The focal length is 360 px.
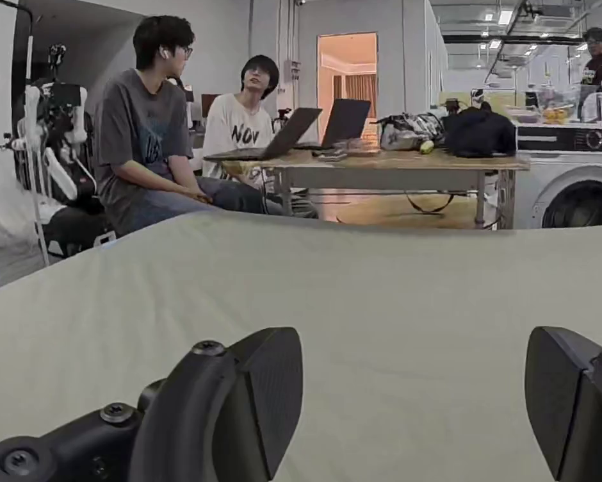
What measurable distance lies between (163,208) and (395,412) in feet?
3.926

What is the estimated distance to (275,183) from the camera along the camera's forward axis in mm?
1483

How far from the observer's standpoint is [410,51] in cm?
534.8

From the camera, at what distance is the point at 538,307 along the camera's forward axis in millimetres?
484

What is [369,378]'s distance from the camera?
0.411m

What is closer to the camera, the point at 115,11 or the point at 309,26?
the point at 115,11

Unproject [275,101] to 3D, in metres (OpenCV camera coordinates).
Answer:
(-0.500, -2.251, 5.772)

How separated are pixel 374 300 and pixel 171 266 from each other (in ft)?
1.422

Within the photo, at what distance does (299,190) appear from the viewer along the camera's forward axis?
1.467m

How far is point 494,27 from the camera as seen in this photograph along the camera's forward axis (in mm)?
6081

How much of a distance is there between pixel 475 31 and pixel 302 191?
7.352 metres

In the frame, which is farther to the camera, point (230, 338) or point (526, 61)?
point (526, 61)

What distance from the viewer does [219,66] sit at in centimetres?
538.9

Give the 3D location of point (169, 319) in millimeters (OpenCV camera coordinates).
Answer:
(-211, 127, 565)

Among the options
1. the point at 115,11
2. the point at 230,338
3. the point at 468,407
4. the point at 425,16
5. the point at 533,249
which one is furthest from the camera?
the point at 425,16

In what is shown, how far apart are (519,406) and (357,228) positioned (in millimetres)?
704

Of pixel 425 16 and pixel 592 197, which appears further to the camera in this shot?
pixel 425 16

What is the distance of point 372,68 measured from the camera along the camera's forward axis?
590.4cm

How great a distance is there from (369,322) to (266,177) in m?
1.112

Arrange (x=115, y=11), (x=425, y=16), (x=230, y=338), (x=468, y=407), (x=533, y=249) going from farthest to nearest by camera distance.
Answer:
(x=425, y=16), (x=115, y=11), (x=533, y=249), (x=230, y=338), (x=468, y=407)

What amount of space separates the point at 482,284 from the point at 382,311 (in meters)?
0.197

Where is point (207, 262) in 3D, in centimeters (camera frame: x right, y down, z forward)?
(-20.4, 5.0, 79.3)

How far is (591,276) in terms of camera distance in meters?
0.531
